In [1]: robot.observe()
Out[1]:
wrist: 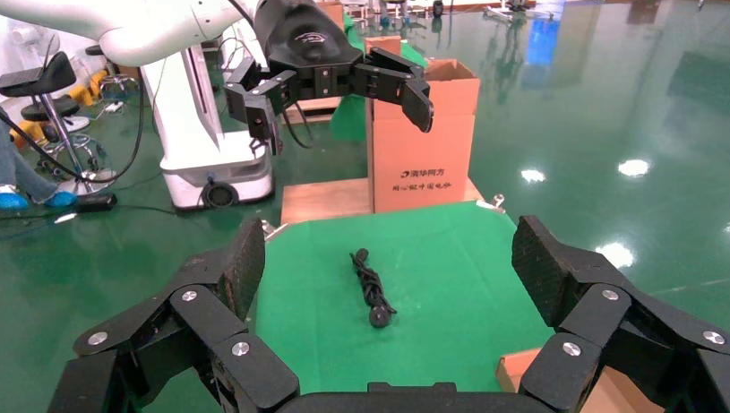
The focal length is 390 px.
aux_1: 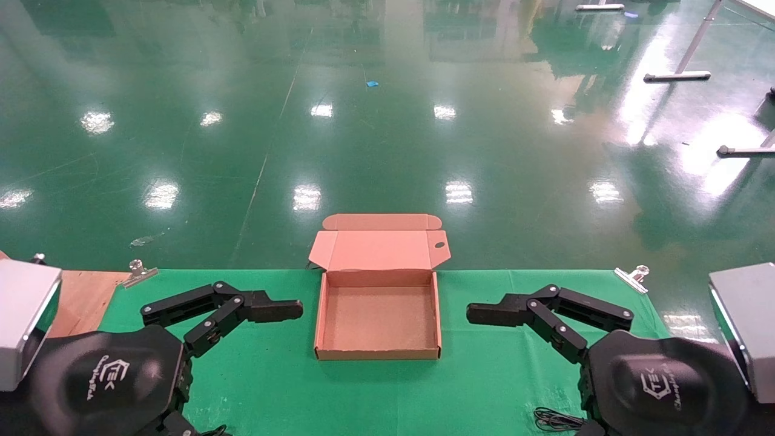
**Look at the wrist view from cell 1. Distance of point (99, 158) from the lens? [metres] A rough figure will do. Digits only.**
3.0

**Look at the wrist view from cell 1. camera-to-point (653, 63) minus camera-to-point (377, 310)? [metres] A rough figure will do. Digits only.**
3.2

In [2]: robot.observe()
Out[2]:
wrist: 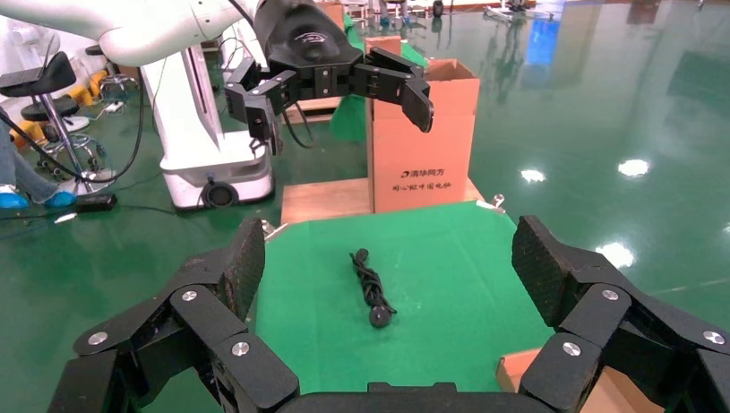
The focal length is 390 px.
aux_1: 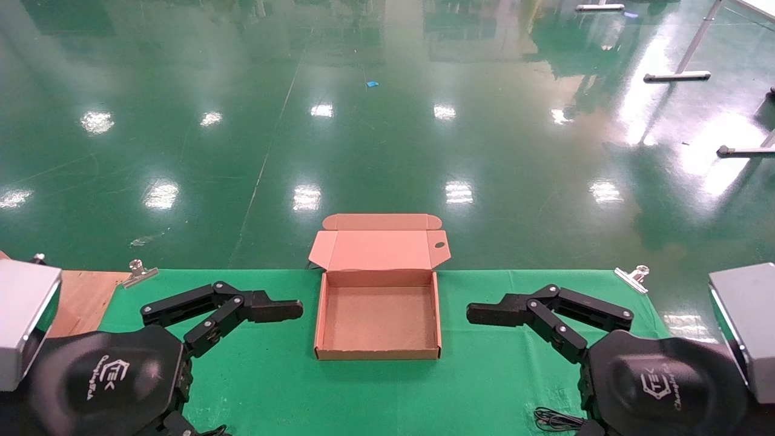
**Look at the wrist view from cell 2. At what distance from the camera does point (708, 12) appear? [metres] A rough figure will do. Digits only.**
5.1

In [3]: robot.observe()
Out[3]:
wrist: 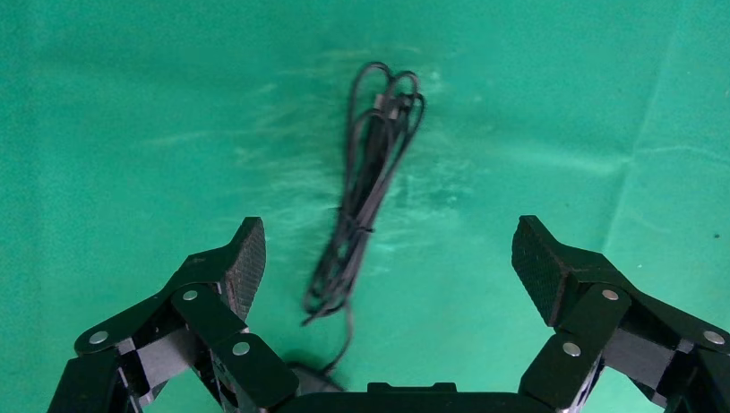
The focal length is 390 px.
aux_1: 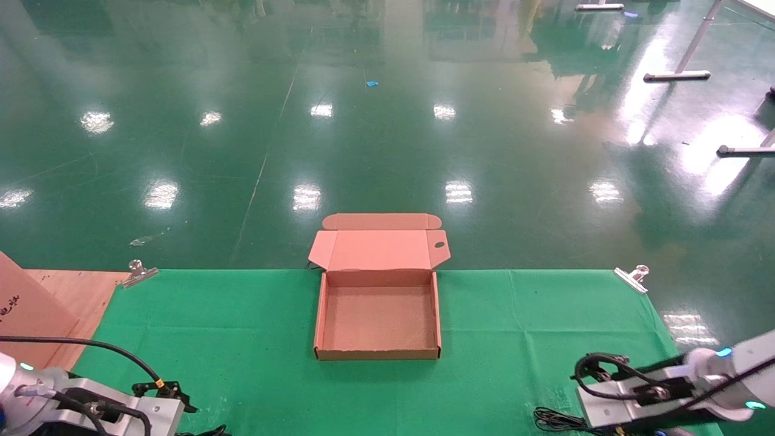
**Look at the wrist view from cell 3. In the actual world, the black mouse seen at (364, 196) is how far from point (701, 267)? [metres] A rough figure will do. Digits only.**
0.3

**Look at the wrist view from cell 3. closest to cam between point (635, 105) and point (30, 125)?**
point (30, 125)

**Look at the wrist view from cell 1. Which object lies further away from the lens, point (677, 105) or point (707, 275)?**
point (677, 105)

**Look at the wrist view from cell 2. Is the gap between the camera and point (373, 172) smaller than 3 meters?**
Yes

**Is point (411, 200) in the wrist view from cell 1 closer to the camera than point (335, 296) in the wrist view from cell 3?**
No

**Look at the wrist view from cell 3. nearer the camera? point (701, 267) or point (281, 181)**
point (281, 181)

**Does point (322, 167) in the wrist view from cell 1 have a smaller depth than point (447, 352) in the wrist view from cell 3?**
No

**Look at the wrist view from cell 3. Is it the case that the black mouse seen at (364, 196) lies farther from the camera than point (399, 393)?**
Yes

